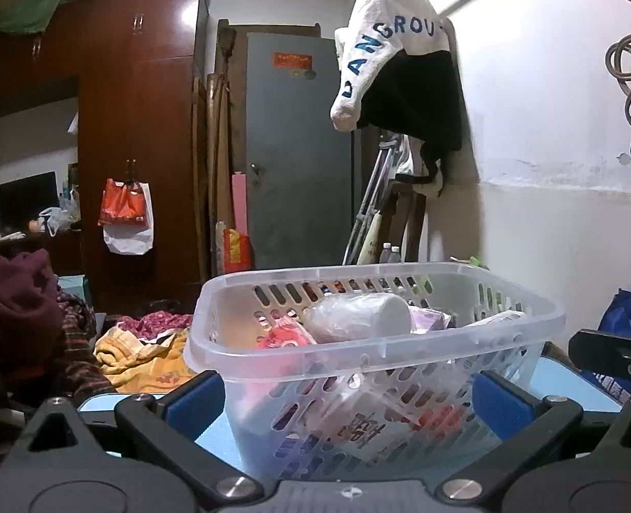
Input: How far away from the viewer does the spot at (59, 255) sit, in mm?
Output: Roughly 2158mm
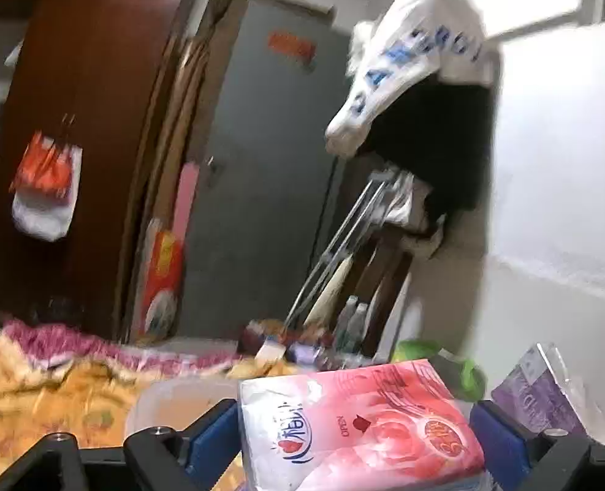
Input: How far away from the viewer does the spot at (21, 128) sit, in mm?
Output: Roughly 1927mm
